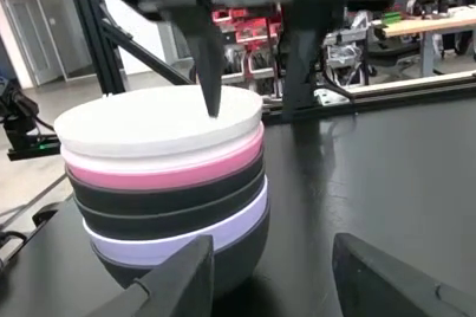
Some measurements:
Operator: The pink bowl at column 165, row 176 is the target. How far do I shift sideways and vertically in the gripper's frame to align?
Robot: left 5.3 cm; down 2.2 cm
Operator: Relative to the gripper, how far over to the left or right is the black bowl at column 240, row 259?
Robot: left 0.8 cm
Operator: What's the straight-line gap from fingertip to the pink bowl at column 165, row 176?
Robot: about 13.3 cm
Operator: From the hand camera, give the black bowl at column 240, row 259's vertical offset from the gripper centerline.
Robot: down 9.3 cm
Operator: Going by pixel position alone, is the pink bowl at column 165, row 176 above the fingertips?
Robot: yes
